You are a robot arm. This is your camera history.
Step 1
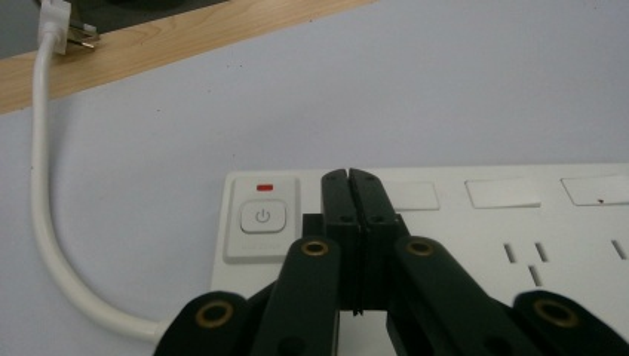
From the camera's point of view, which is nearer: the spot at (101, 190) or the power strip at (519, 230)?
power strip at (519, 230)
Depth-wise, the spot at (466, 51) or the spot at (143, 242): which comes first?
spot at (143, 242)
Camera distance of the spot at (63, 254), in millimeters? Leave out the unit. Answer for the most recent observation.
143
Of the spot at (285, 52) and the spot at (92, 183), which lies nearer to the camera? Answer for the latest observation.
spot at (92, 183)
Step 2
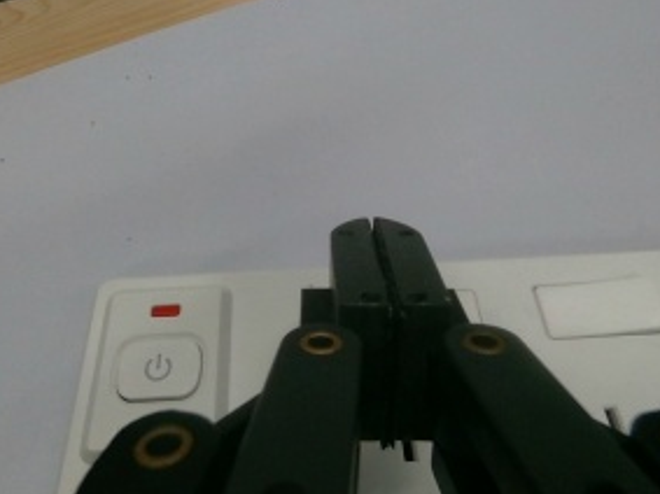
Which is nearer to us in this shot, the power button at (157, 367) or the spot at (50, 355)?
power button at (157, 367)
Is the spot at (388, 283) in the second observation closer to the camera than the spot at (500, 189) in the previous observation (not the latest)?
yes
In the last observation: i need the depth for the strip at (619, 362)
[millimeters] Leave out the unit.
114
